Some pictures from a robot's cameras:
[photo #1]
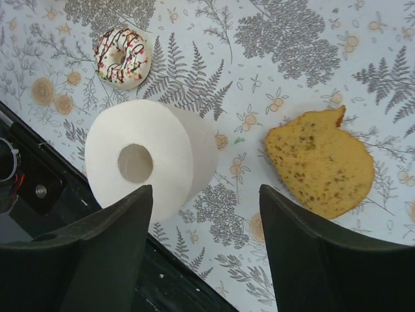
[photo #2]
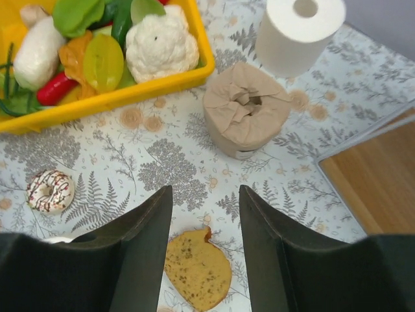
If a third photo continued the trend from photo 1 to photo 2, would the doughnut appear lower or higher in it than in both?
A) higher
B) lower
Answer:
B)
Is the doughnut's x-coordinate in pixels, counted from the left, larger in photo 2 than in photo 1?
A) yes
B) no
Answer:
B)
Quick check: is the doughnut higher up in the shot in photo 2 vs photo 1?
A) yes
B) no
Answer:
B)
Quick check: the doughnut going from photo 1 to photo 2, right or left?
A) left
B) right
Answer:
A)
